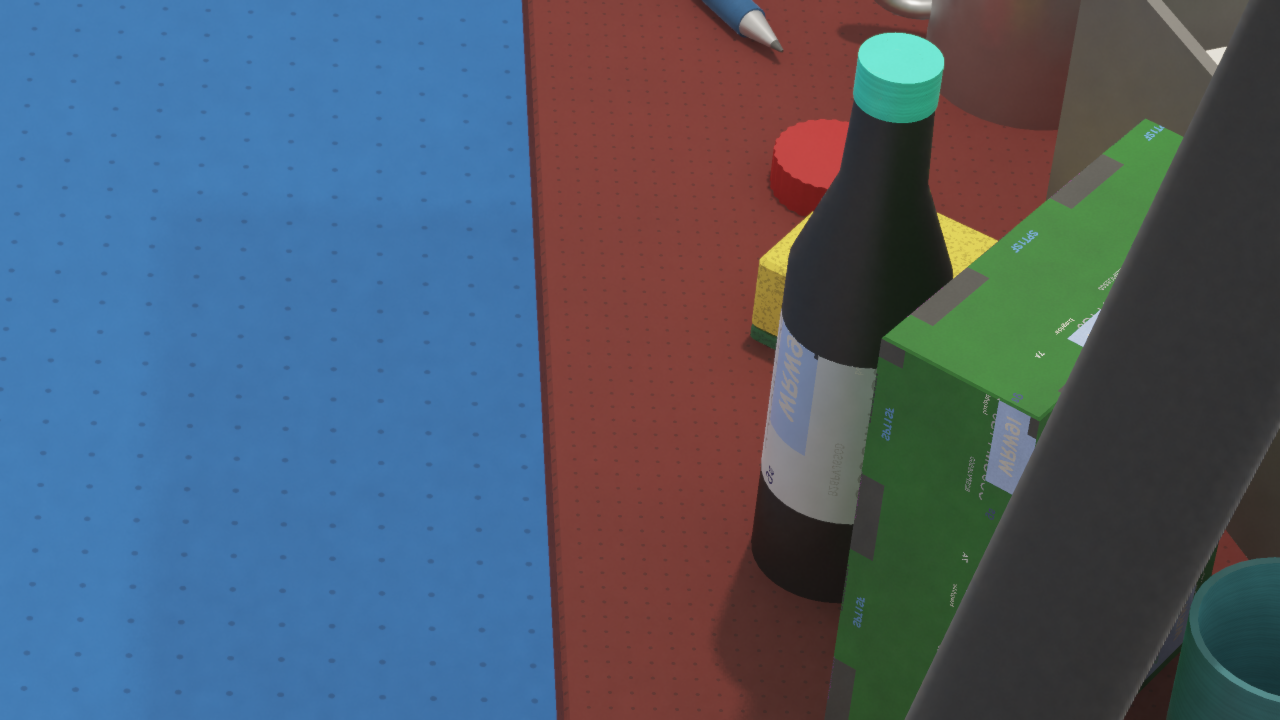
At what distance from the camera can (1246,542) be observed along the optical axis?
5.636ft

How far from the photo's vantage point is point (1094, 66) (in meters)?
1.755

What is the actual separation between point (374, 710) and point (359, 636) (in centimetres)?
7.0

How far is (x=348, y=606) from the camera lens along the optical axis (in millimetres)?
2960

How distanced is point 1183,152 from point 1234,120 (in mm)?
31

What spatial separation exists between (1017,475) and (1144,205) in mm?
127

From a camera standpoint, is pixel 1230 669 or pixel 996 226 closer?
pixel 1230 669

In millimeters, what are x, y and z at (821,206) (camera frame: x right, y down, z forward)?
(65, -55, 1599)

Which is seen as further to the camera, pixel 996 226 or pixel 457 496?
pixel 457 496

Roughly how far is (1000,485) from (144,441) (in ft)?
5.467

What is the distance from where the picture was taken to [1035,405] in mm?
1448

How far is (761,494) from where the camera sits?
1677 millimetres

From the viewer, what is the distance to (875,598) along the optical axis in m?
1.533

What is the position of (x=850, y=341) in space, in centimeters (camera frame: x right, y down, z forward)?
(7.5, -0.7, 160.1)

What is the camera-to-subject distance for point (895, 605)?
1.528m

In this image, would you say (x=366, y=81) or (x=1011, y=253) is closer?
(x=1011, y=253)

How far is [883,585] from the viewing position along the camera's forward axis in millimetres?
1527

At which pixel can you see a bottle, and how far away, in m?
(846, 315), 1.594 m
